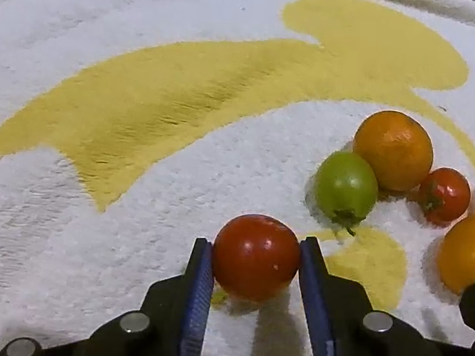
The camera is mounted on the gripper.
Q: Is the green fruit at (345, 180) too wide to fit in a gripper that opens to 39 millimetres?
A: nope
Q: Relative to the photo, should the white-and-yellow cloth at (39, 154) be pushed down or up so it arrives at the small red tomato at (254, 256)?
A: down
Q: Toward the green fruit at (345, 180): must the small red tomato at (254, 256) shift left or right in the frame?
A: right
